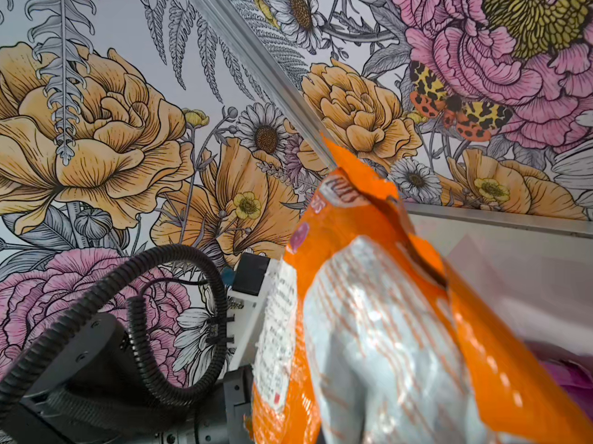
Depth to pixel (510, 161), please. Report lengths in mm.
442 mm.
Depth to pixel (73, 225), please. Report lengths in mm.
577 mm.
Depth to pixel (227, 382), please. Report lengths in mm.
191 mm.
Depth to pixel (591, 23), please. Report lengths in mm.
267 mm.
